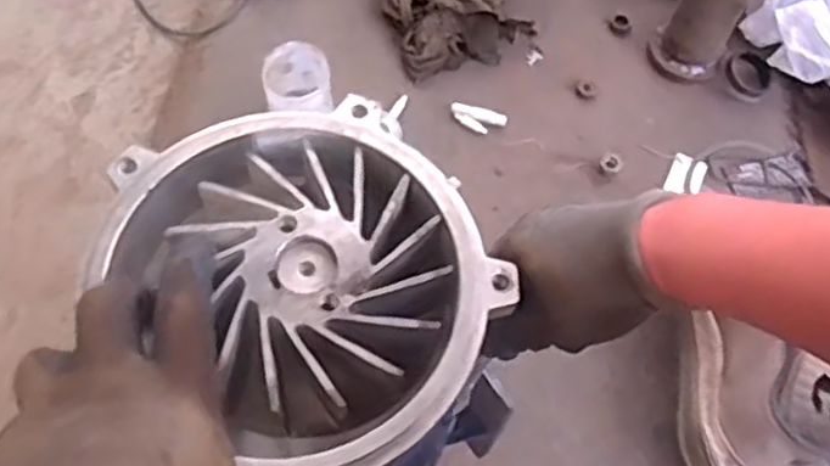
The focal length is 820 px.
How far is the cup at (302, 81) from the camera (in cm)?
94.6
